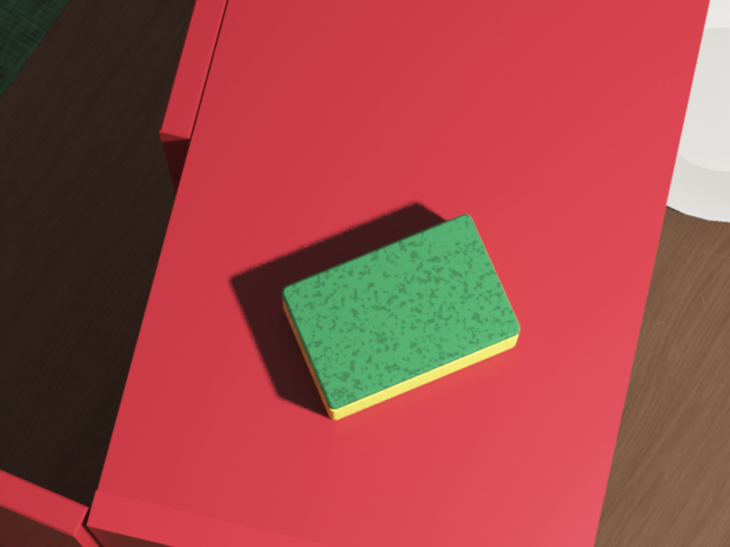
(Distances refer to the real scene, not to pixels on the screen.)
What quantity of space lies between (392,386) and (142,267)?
721mm

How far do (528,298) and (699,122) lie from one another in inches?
28.25

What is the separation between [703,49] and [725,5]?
37mm

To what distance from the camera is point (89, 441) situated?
1.637 meters

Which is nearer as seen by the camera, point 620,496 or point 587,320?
point 587,320

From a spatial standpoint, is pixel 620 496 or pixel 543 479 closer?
pixel 543 479

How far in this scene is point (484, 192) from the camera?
1.019 meters

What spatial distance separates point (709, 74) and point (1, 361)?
21.93 inches

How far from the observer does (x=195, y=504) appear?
98.5cm

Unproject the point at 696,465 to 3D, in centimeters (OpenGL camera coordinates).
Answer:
(23.5, -13.6, -163.6)

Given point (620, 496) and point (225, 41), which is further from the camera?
point (620, 496)

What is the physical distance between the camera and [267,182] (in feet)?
3.343

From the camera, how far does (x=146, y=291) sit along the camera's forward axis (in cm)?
166.4

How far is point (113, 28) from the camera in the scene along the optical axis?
1.712 meters

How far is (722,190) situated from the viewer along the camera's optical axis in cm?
167.3

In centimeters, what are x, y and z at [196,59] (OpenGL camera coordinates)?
(-7.5, 9.6, -103.3)

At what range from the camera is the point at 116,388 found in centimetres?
164.6

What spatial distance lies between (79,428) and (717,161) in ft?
1.640

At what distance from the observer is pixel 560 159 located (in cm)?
102.3

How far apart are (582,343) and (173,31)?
77.6 cm

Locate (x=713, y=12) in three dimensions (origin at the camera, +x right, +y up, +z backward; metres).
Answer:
(0.257, 0.193, -1.709)
